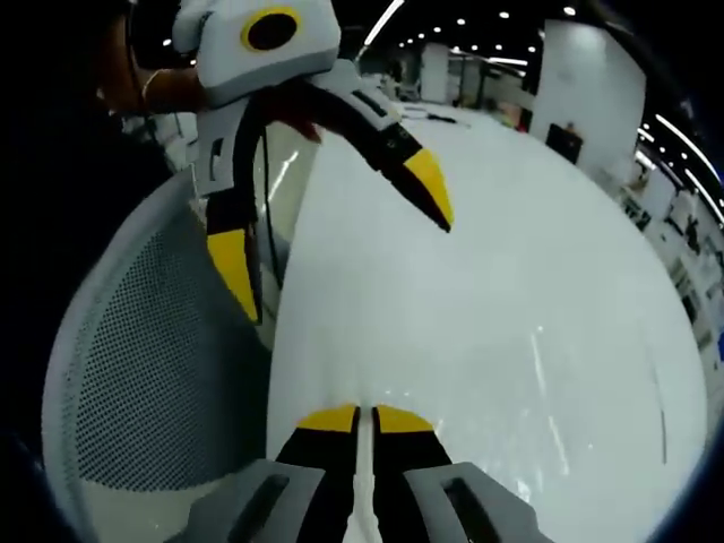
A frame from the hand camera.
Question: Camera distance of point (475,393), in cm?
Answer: 17.9

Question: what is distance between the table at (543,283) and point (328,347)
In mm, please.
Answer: 292

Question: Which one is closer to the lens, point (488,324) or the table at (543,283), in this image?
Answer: point (488,324)

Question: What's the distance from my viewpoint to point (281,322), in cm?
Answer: 20.8

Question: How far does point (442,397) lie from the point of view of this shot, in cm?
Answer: 17.8

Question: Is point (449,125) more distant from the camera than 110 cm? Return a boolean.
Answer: False

